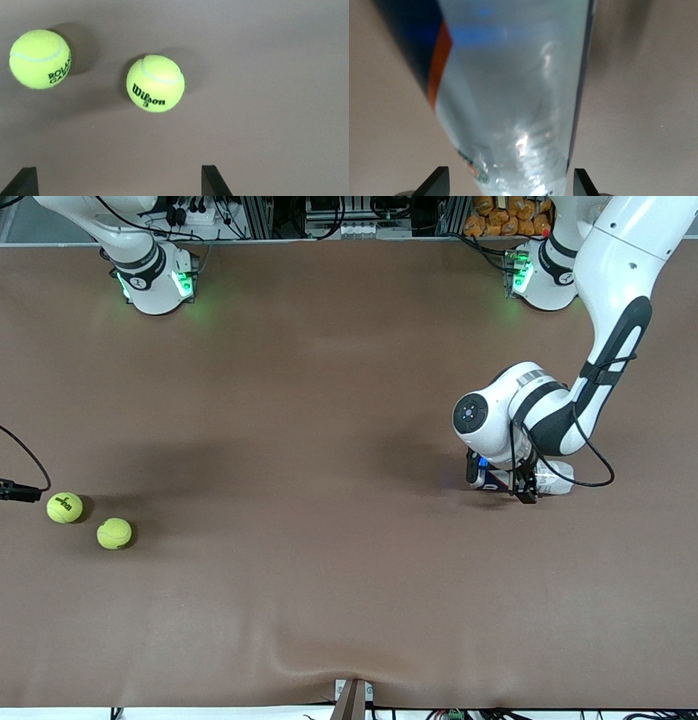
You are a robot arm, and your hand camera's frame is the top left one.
[request] narrower than 130 millimetres, the Wilson ball near (155, 83)?
[reply] Yes.
[request] Depth of the Wilson ball near (155, 83) from the viewer?
[reply] 303 millimetres from the camera.
